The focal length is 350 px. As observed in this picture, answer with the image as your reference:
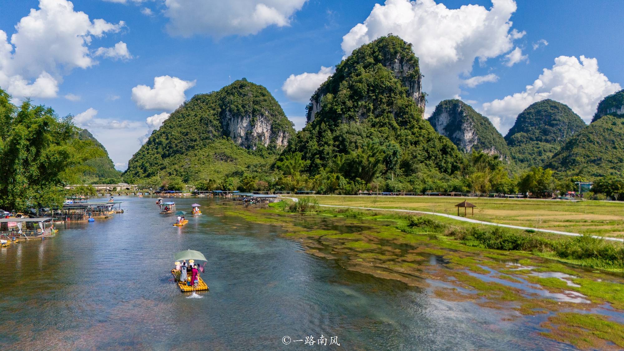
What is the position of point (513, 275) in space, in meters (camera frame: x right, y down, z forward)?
(13.51, 6.67, 23.17)

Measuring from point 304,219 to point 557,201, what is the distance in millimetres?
56605

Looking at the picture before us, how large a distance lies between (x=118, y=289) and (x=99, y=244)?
685 inches

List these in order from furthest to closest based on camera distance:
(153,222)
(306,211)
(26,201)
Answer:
1. (306,211)
2. (153,222)
3. (26,201)

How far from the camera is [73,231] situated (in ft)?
143

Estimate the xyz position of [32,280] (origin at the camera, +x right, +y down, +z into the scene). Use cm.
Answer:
(-1785, 674, 2212)

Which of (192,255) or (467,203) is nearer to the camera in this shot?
(192,255)

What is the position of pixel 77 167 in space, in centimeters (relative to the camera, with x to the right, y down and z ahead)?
(-3657, -122, 5397)

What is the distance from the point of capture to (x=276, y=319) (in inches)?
654

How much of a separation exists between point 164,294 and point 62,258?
1489 cm

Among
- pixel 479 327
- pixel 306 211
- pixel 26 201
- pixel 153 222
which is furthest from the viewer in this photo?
pixel 306 211

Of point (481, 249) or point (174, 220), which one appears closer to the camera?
point (481, 249)

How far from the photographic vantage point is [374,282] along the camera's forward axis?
22016 mm

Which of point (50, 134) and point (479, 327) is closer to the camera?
point (479, 327)

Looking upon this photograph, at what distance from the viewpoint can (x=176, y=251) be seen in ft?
105

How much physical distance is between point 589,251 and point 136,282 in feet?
106

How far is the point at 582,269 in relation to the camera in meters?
24.3

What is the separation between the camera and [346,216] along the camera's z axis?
191ft

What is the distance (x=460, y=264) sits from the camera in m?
26.3

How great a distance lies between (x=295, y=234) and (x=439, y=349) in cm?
2870

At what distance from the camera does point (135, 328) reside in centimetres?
1555

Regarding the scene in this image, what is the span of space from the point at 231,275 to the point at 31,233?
29488mm

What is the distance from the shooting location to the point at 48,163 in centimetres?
4572
